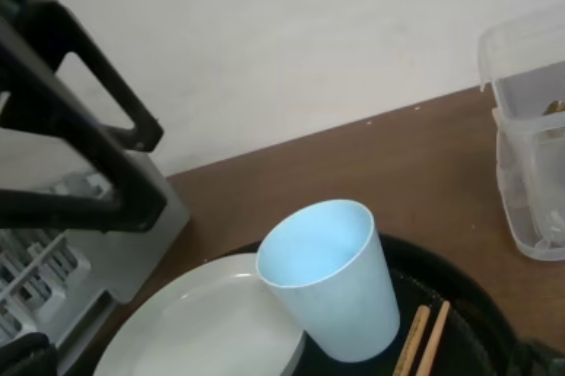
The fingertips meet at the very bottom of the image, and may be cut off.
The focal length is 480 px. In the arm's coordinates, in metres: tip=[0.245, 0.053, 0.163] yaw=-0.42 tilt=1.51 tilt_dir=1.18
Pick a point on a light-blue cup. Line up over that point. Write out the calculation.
Light-blue cup: pixel (349, 277)
Where the gripper would land: below the picture
Gap right in the picture ≈ -0.003 m
Gap up in the picture ≈ 0.138 m
Picture right, in the arm's axes = (cos(yaw), sin(yaw)) = (cos(-0.42), sin(-0.42)) = (0.913, -0.408)
Picture up, in the arm's axes = (-sin(yaw), cos(yaw)) = (0.408, 0.913)
Move = gap right · picture right + gap up · picture up = -0.003 · (0.913, -0.408) + 0.138 · (0.408, 0.913) = (0.054, 0.127) m
Target = tip + move = (0.245, 0.053) + (0.054, 0.127) = (0.299, 0.180) m
Distance to move = √(0.054² + 0.127²) = 0.138 m
Lined up already (within 0.02 m)? 0.138 ≥ 0.02, so no
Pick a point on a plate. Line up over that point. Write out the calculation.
Plate: pixel (200, 357)
Where the gripper would land: below the picture
Gap right in the picture ≈ -0.149 m
Gap up in the picture ≈ 0.197 m
Picture right, in the arm's axes = (cos(yaw), sin(yaw)) = (cos(-0.42), sin(-0.42)) = (0.913, -0.408)
Picture up, in the arm's axes = (-sin(yaw), cos(yaw)) = (0.408, 0.913)
Move = gap right · picture right + gap up · picture up = -0.149 · (0.913, -0.408) + 0.197 · (0.408, 0.913) = (-0.056, 0.241) m
Target = tip + move = (0.245, 0.053) + (-0.056, 0.241) = (0.189, 0.294) m
Distance to move = √((-0.056)² + 0.241²) = 0.247 m
Lined up already (within 0.02 m)? 0.247 ≥ 0.02, so no
